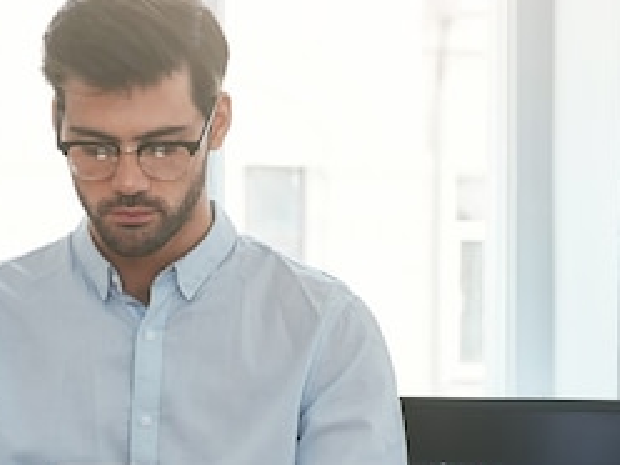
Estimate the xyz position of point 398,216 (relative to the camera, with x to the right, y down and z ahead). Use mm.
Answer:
(141, -25, 2903)

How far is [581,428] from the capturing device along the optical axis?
2.27 meters

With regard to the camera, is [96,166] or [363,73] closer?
[96,166]

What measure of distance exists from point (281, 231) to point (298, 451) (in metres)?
1.09

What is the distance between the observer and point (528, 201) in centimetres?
291

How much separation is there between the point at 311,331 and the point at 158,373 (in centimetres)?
16

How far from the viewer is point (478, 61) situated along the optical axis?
2946mm

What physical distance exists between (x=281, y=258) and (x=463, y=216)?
1072 millimetres

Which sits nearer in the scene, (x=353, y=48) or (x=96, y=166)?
(x=96, y=166)

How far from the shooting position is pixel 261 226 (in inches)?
113

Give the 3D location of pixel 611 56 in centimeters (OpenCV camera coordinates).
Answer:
(44, -26, 270)

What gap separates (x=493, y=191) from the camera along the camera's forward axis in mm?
2941

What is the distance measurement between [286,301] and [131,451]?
9.0 inches

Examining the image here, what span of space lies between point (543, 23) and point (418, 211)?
36cm

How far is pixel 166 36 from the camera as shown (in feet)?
5.76

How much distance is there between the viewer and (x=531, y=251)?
9.55 feet

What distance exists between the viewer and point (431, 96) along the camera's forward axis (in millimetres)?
2921

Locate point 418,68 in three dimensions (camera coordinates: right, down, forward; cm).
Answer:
(17, -26, 291)

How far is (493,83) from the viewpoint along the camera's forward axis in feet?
9.68

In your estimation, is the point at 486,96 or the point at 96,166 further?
the point at 486,96

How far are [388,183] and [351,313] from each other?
106 cm
